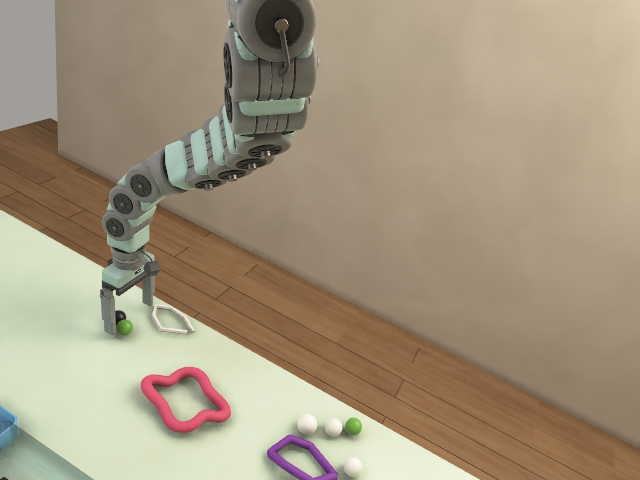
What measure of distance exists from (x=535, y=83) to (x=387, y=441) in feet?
4.590

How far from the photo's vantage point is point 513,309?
231.1 cm

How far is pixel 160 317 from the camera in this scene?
1278 mm

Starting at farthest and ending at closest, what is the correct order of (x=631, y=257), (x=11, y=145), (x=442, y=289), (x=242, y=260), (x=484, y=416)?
(x=11, y=145) > (x=242, y=260) > (x=442, y=289) > (x=484, y=416) > (x=631, y=257)

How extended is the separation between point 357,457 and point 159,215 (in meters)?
2.118

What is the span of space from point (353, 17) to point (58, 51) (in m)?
1.683

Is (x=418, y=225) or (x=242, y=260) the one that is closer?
(x=418, y=225)

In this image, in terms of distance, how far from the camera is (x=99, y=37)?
2685mm

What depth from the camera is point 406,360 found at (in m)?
2.429

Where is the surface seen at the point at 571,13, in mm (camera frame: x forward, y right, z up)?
(1787, 832, 749)

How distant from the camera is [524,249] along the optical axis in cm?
218.2

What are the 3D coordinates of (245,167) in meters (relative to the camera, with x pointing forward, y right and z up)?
(0.883, -0.122, 0.119)

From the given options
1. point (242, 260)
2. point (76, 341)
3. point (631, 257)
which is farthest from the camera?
point (242, 260)

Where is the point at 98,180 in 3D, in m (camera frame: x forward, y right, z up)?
(3.040, -1.247, 0.335)

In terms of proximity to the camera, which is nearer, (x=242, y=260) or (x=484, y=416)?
(x=484, y=416)

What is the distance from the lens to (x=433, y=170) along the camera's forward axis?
7.262 ft

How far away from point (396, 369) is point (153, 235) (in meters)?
1.372

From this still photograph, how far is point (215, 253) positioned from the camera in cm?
274.2

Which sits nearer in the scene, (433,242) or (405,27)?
(405,27)

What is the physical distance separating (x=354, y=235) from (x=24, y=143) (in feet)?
6.843

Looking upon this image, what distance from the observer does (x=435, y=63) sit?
203.9 cm

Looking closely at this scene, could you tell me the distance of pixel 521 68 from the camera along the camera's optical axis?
191.8cm

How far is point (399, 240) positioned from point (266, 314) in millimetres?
688
